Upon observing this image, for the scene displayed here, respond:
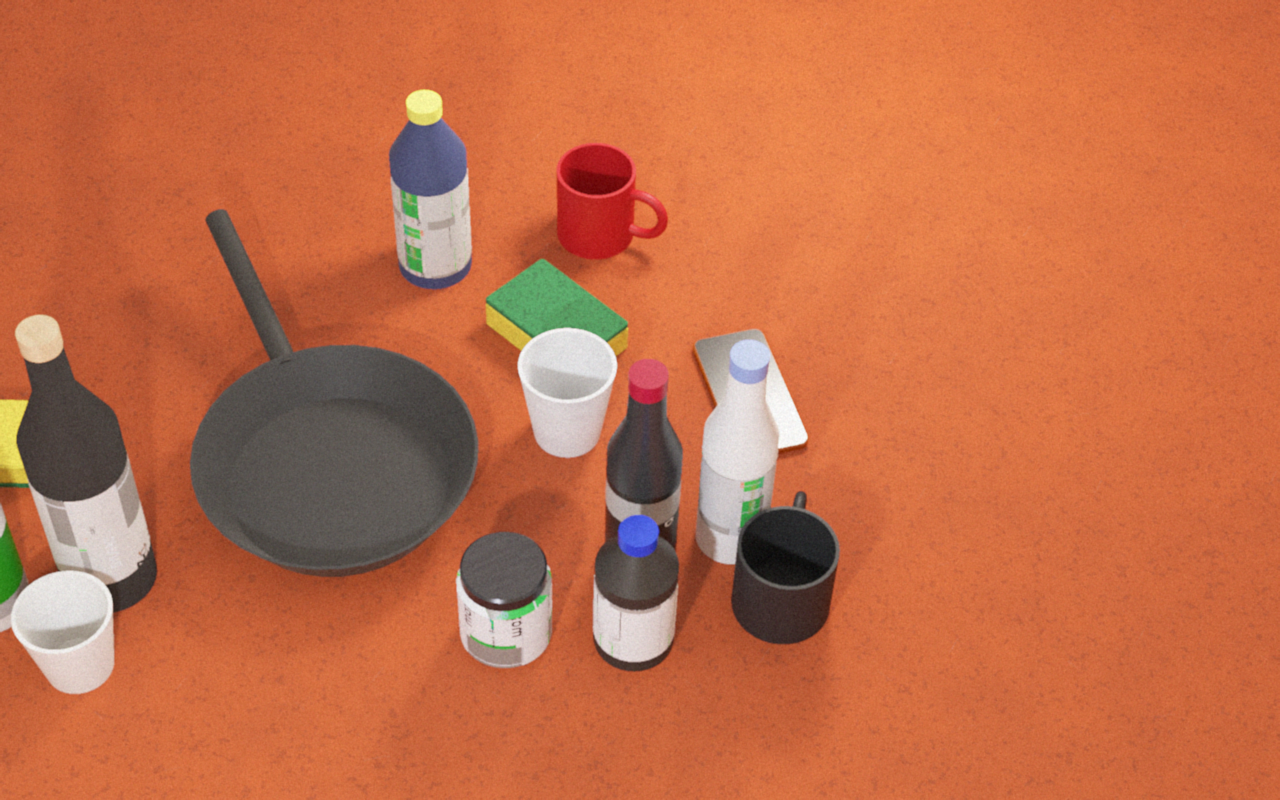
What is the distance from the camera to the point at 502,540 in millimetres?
1581

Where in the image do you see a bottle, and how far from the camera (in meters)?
(81, 472), 1.502 meters

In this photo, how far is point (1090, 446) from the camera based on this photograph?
1.780 meters

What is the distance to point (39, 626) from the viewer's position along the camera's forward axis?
62.40 inches

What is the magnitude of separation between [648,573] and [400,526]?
10.41 inches

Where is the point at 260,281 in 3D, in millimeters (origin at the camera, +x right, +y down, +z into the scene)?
(-352, -110, 1879)

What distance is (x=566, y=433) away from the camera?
67.79 inches

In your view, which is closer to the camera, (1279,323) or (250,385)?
(250,385)

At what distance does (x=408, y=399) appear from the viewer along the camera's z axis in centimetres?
177.3

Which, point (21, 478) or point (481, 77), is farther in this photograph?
point (481, 77)

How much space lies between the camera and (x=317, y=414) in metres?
1.773

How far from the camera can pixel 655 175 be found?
198.4cm

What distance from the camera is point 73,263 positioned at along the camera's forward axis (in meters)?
1.887

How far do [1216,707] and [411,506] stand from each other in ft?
2.223

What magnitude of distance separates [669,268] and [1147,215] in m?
0.473

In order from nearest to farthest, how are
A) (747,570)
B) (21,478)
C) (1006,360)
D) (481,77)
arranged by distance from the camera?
(747,570)
(21,478)
(1006,360)
(481,77)

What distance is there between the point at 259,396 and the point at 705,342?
0.400 m

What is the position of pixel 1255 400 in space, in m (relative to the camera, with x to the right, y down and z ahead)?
(0.553, 0.000, 1.820)
